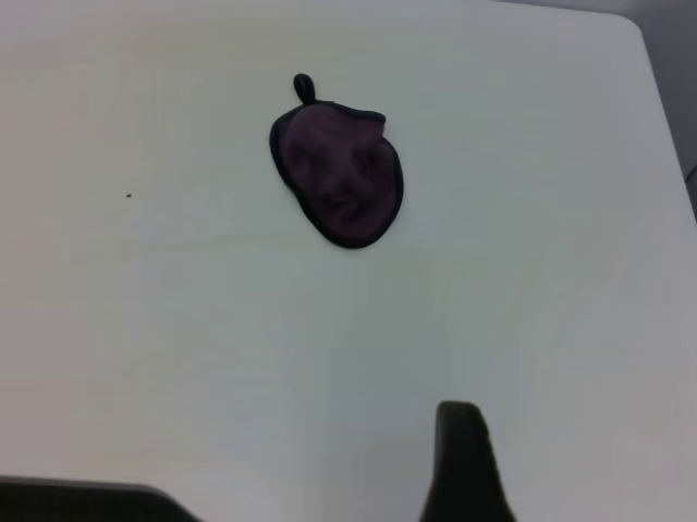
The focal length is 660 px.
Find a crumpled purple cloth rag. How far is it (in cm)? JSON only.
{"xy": [340, 173], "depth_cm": 58.3}
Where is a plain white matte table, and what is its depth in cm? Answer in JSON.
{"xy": [523, 271], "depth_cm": 57.6}
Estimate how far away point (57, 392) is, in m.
0.482
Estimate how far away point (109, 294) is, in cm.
52.7
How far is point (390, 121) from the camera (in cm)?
65.7
